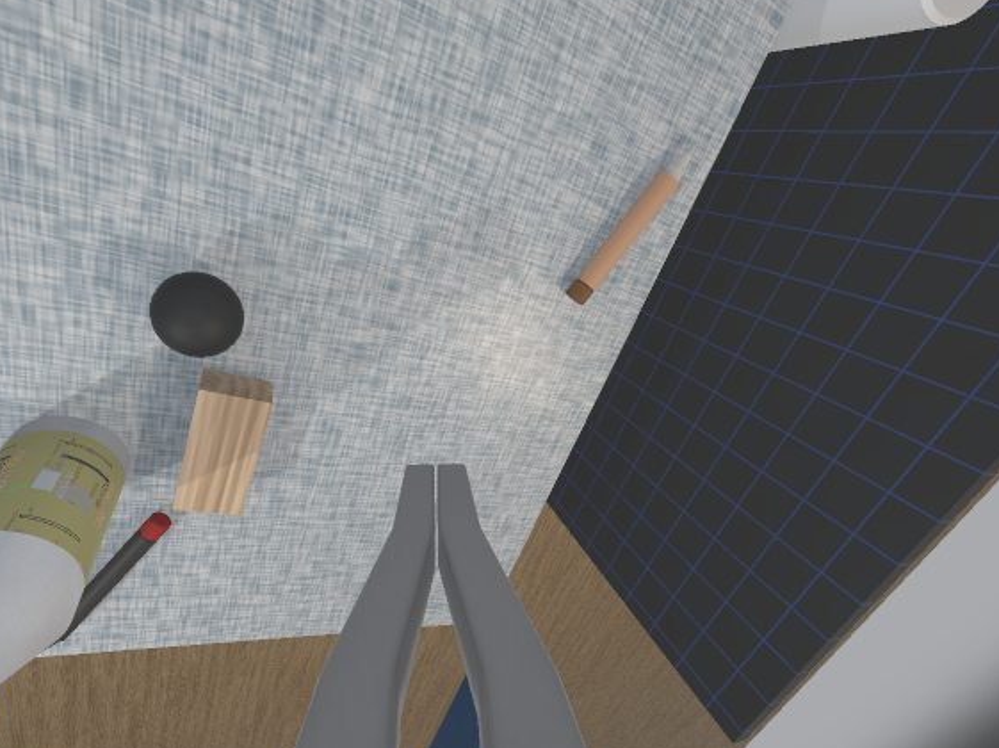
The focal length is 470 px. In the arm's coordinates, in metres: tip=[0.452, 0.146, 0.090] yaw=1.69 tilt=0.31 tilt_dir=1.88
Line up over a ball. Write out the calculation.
Ball: pixel (196, 314)
Where the gripper would land: (336, 287)
Gap right in the picture ≈ -0.070 m
Gap up in the picture ≈ 0.005 m (as if seen from straight overhead; perspective puts the point's pixel below the landing spot)
Picture right, in the arm's axes = (cos(yaw), sin(yaw)) = (cos(1.69), sin(1.69)) = (-0.119, 0.993)
Picture up, in the arm's axes = (-sin(yaw), cos(yaw)) = (-0.993, -0.119)
Move = gap right × picture right + gap up × picture up = -0.070 × (-0.119, 0.993) + 0.005 × (-0.993, -0.119) = (0.003, -0.070) m
Target = tip + move = (0.452, 0.146) + (0.003, -0.070) = (0.455, 0.076) m
Distance to move = √(0.003² + (-0.070)²) = 0.070 m
Already lined up (within 0.02 m)? 0.070 ≥ 0.02, so no
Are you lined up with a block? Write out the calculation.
Block: pixel (223, 442)
Where the gripper would land: (336, 287)
Gap right in the picture ≈ -0.077 m
Gap up in the picture ≈ -0.074 m
Picture right, in the arm's axes = (cos(yaw), sin(yaw)) = (cos(1.69), sin(1.69)) = (-0.119, 0.993)
Picture up, in the arm's axes = (-sin(yaw), cos(yaw)) = (-0.993, -0.119)
Move = gap right × picture right + gap up × picture up = -0.077 × (-0.119, 0.993) + (-0.074) × (-0.993, -0.119) = (0.083, -0.068) m
Target = tip + move = (0.452, 0.146) + (0.083, -0.068) = (0.535, 0.078) m
Distance to move = √(0.083² + (-0.068)²) = 0.107 m
Lined up (within 0.02 m)? 0.107 ≥ 0.02, so no
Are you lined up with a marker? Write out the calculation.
Marker: pixel (629, 228)
Where the gripper would land: (336, 287)
Gap right in the picture ≈ 0.187 m
Gap up in the picture ≈ 0.022 m
Picture right, in the arm's axes = (cos(yaw), sin(yaw)) = (cos(1.69), sin(1.69)) = (-0.119, 0.993)
Picture up, in the arm's axes = (-sin(yaw), cos(yaw)) = (-0.993, -0.119)
Move = gap right × picture right + gap up × picture up = 0.187 × (-0.119, 0.993) + 0.022 × (-0.993, -0.119) = (-0.044, 0.183) m
Target = tip + move = (0.452, 0.146) + (-0.044, 0.183) = (0.408, 0.329) m
Distance to move = √((-0.044)² + 0.183²) = 0.188 m
Lined up (within 0.02 m)? 0.188 ≥ 0.02, so no
